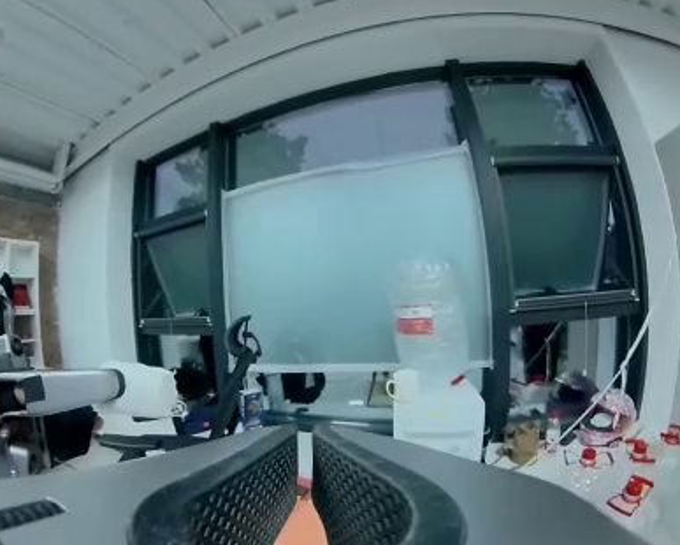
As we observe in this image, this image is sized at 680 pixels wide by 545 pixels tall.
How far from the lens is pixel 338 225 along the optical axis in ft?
5.071

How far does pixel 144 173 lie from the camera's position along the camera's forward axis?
1.929m

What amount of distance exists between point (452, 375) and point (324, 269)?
930 millimetres

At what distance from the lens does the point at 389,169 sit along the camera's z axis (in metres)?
1.503

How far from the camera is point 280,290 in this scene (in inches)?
62.89

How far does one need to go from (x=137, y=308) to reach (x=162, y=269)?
1.259ft

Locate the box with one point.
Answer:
[297, 544]

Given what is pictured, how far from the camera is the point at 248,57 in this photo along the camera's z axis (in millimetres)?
1336

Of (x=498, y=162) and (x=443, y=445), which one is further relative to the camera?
(x=498, y=162)

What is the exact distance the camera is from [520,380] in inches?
61.22

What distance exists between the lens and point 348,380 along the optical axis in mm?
1552

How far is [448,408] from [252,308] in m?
1.280

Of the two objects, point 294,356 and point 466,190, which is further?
point 294,356

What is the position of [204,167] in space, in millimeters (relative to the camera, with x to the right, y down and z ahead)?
(-1003, -809, 1800)

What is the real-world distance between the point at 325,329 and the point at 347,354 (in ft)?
0.621

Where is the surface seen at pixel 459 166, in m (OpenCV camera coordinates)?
(0.681, -0.607, 1.423)

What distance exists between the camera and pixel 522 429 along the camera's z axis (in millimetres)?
994

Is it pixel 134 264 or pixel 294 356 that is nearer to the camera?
pixel 294 356
